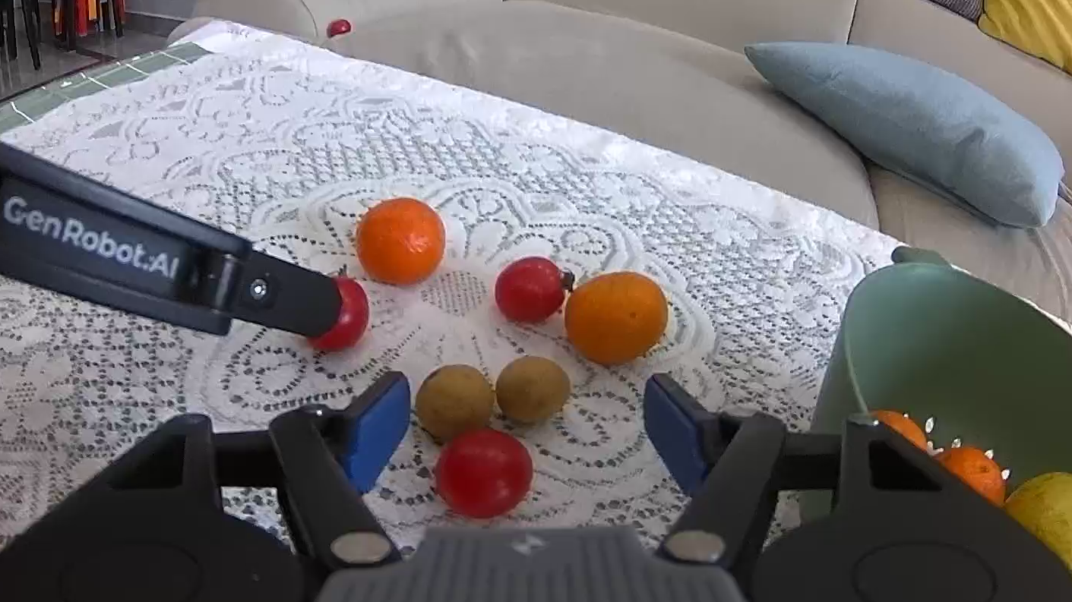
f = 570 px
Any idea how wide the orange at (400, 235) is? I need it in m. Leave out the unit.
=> 0.042
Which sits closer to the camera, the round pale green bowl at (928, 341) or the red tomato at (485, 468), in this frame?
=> red tomato
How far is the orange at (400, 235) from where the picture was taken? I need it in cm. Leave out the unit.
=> 25.9
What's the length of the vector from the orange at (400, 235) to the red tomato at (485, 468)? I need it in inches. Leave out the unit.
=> 4.9
